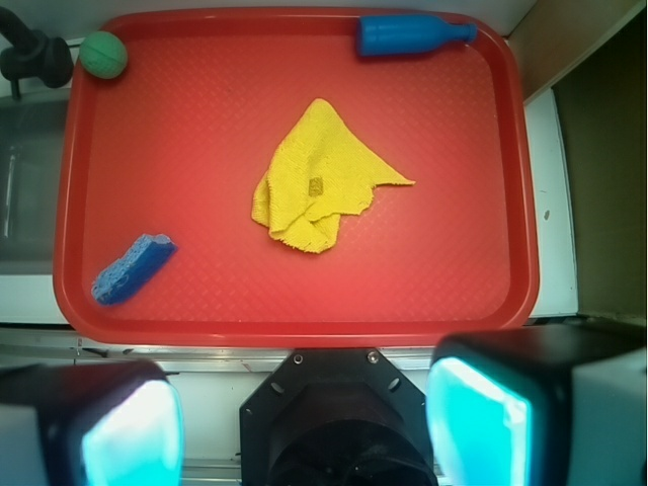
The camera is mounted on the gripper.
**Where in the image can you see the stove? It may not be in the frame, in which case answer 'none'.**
none

**Give a pixel on a crumpled yellow cloth, and its distance along the optical axis in inches. It may not be in the frame, in which case answer 'none'.**
318,177, 11.9 inches

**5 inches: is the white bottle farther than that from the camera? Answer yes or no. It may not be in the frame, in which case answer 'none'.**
none

**Give the pixel coordinates of the sponge. It may not be in the frame, in which case answer 'none'.**
133,269

**How far does the camera sit from the blue bottle (inches)? It may not be in the frame, in which case answer 'none'.**
11.5 inches.

